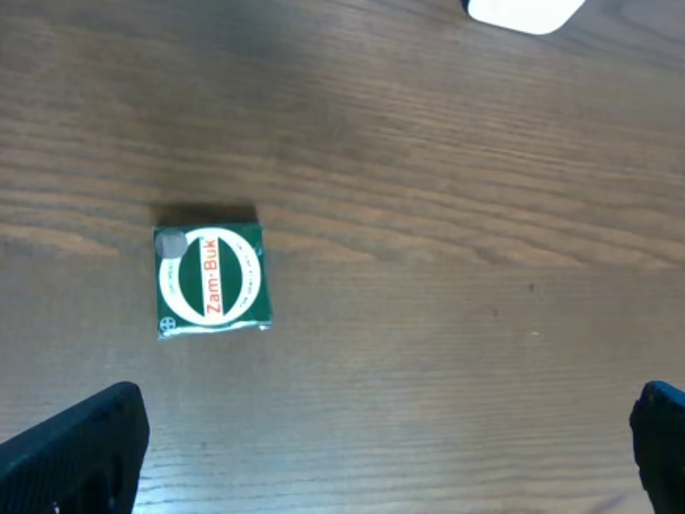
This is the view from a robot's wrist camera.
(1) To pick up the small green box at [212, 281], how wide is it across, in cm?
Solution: About 5.9 centimeters across.
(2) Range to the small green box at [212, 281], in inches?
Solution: 11.5 inches or so.
